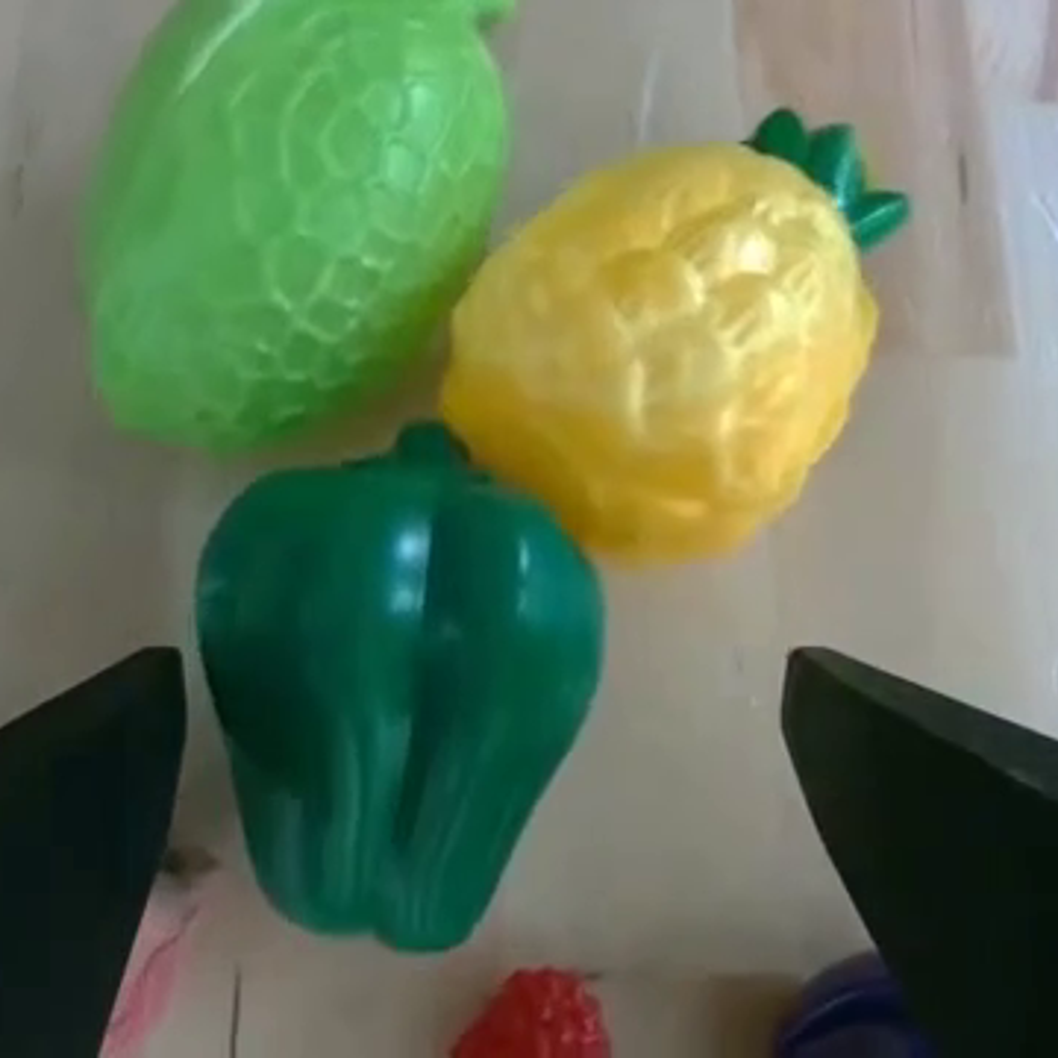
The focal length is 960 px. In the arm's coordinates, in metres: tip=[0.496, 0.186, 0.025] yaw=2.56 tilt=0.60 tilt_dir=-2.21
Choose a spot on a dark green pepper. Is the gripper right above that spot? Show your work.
Dark green pepper: pixel (365, 636)
Spot straight below the gripper: (510, 688)
Gap right in the picture ~ -0.016 m
Gap up in the picture ~ 0.004 m
Picture right, in the arm's axes = (cos(yaw), sin(yaw)) = (cos(2.56), sin(2.56)) = (-0.836, 0.549)
Picture up, in the arm's axes = (-sin(yaw), cos(yaw)) = (-0.549, -0.836)
Move = gap right * picture right + gap up * picture up = -0.016 * (-0.836, 0.549) + 0.004 * (-0.549, -0.836) = (0.011, -0.012) m
Goal = tip + move = (0.496, 0.186) + (0.011, -0.012) = (0.507, 0.174) m
Length of the move = sqrt(0.011**2 + (-0.012)**2) = 0.016 m
Lined up (within 0.02 m)? 0.016 < 0.02, so yes
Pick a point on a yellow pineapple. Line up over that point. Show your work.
Yellow pineapple: pixel (680, 351)
Spot straight below the gripper: (510, 688)
Gap right in the picture ~ 0.016 m
Gap up in the picture ~ 0.033 m
Picture right, in the arm's axes = (cos(yaw), sin(yaw)) = (cos(2.56), sin(2.56)) = (-0.836, 0.549)
Picture up, in the arm's axes = (-sin(yaw), cos(yaw)) = (-0.549, -0.836)
Move = gap right * picture right + gap up * picture up = 0.016 * (-0.836, 0.549) + 0.033 * (-0.549, -0.836) = (-0.031, -0.019) m
Goal = tip + move = (0.496, 0.186) + (-0.031, -0.019) = (0.465, 0.167) m
Length of the move = sqrt((-0.031)**2 + (-0.019)**2) = 0.036 m
Already lined up (within 0.02 m)? 0.036 >= 0.02, so no
